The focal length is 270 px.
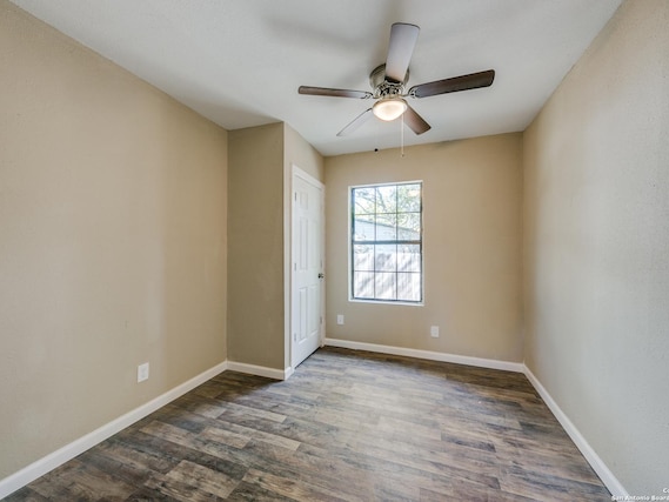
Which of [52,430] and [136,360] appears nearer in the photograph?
[52,430]

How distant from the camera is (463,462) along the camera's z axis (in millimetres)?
1611

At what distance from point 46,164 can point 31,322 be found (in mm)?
895

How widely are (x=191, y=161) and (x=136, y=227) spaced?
0.81 meters

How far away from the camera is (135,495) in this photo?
1.41 meters

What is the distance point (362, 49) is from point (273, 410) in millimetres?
2678

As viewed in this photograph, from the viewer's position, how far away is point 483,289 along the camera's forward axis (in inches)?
118

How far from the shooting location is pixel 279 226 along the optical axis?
8.90 ft

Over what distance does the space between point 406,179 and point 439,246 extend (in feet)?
2.97

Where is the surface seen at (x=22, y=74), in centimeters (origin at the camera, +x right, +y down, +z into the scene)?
(-168, -95, 147)

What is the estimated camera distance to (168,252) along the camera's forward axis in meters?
2.28

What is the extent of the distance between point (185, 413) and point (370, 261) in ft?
8.13

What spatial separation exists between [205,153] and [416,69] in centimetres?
201

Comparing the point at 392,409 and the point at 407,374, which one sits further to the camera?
the point at 407,374

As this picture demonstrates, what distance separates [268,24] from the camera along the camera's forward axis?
1.55 m

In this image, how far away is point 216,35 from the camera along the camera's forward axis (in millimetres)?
1637

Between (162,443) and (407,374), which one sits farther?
(407,374)

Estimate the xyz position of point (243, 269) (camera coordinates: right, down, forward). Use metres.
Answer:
(-0.95, 0.20, 2.84)

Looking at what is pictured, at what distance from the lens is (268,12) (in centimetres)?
147

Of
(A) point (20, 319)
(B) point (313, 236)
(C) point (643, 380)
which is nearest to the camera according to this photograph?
(C) point (643, 380)

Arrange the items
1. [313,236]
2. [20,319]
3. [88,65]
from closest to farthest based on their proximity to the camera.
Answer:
[20,319]
[88,65]
[313,236]

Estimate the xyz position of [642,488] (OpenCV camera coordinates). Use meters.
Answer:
(1.40, 1.08, 1.22)

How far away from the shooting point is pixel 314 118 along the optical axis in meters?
2.63
